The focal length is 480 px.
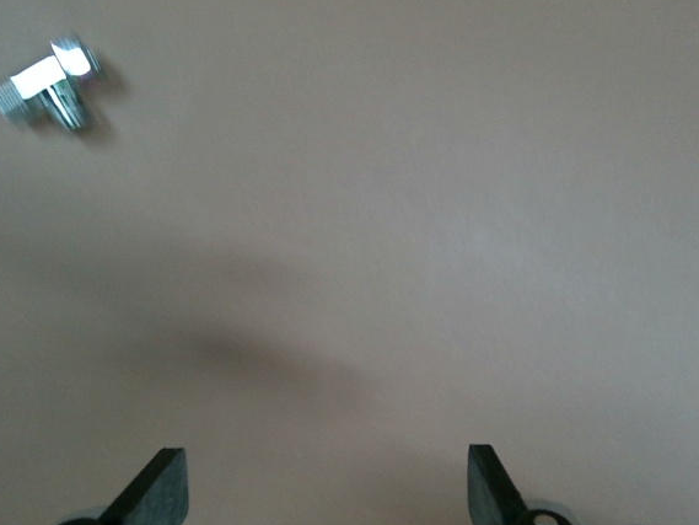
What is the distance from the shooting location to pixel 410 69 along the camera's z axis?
298mm

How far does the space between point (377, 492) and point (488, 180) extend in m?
0.22

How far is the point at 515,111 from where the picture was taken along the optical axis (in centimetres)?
30.4

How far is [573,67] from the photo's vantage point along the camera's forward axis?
306 millimetres

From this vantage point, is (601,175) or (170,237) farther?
(601,175)

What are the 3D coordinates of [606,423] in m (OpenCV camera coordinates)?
(0.178, 0.112, 0.321)

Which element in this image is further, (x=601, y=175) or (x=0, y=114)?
(x=601, y=175)

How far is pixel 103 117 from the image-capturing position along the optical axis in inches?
11.17

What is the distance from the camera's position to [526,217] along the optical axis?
0.31 meters

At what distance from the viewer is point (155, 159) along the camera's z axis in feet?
0.94

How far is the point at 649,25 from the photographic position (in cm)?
30.9

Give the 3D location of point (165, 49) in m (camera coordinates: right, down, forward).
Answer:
(-0.108, -0.125, 0.285)

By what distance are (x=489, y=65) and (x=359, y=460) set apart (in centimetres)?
26.7

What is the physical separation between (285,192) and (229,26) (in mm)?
103

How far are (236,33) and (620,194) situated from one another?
10.46 inches

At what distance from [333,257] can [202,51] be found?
14.5 centimetres

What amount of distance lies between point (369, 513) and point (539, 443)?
0.12 metres

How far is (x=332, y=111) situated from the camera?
0.29 metres

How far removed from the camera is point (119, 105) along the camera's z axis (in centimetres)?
28.4

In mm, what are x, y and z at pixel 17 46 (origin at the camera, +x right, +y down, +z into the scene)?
(-189, -123, 278)
